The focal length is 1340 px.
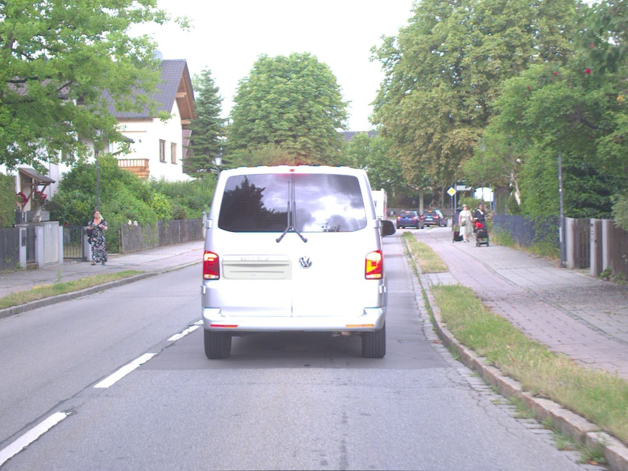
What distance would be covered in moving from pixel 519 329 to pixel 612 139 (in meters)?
6.45

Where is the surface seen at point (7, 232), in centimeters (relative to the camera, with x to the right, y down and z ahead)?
(-714, -7, 3129)

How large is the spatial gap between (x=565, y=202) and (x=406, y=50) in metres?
35.3

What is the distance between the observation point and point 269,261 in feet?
41.8

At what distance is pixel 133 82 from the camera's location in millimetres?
33283

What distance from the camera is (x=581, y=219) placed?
30296 millimetres

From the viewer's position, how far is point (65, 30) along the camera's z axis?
97.8ft

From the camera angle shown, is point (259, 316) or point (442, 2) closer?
point (259, 316)

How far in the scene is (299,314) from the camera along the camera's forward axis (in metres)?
12.7

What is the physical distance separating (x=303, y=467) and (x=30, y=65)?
78.6ft

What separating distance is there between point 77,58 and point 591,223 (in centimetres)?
1210

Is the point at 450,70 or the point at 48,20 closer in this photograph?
the point at 48,20

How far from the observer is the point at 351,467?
7.97 m

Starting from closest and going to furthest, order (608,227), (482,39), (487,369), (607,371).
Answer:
(607,371), (487,369), (608,227), (482,39)

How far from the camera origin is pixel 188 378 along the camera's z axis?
12.3 meters

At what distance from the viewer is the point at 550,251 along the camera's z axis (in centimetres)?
3710

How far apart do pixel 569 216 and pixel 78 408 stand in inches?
981

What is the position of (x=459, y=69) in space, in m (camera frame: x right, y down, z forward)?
(6.73, -7.67, 62.47)

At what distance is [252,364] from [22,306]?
8.75 m

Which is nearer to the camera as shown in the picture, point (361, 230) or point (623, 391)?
point (623, 391)

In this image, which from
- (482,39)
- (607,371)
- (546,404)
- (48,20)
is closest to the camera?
(546,404)

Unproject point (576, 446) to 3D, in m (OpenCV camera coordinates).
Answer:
(1.67, 1.33, 8.56)

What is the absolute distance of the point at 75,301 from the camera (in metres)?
23.6
